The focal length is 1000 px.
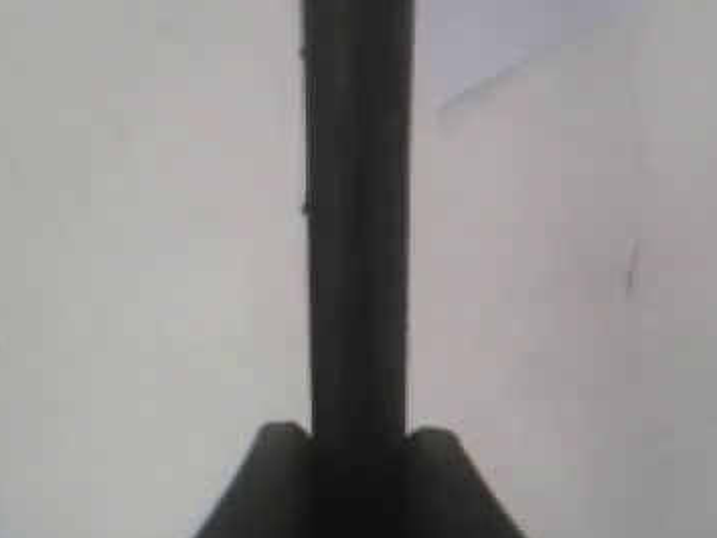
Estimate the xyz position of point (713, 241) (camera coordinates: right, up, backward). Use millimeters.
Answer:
(61, 5, -173)

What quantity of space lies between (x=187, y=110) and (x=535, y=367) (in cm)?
8.0

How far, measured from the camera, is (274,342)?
19.3 centimetres

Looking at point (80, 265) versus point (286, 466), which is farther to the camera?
point (80, 265)

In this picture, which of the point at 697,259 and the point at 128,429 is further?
the point at 128,429

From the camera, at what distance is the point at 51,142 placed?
0.583 feet

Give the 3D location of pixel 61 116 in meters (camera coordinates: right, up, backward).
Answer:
(-0.052, 0.027, -0.175)

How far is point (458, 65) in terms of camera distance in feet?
0.533

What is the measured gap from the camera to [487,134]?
168 millimetres

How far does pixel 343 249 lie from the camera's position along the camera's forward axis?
0.097 m

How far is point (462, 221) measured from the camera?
6.93 inches

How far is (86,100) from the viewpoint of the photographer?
0.173 m

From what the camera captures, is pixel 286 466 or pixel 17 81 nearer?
pixel 286 466

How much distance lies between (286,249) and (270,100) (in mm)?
29

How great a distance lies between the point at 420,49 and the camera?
0.531 ft

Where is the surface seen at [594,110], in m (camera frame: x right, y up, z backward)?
(0.038, 0.026, -0.163)

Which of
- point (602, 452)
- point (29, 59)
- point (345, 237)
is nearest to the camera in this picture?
point (345, 237)

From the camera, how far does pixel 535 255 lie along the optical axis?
17.8 centimetres

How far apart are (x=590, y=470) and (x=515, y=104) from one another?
0.079 m

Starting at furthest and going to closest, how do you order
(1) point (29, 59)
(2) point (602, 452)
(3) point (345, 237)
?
(2) point (602, 452)
(1) point (29, 59)
(3) point (345, 237)

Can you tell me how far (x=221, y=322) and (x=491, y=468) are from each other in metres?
0.062

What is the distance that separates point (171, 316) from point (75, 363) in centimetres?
2.4

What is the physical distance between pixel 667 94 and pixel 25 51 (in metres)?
0.106
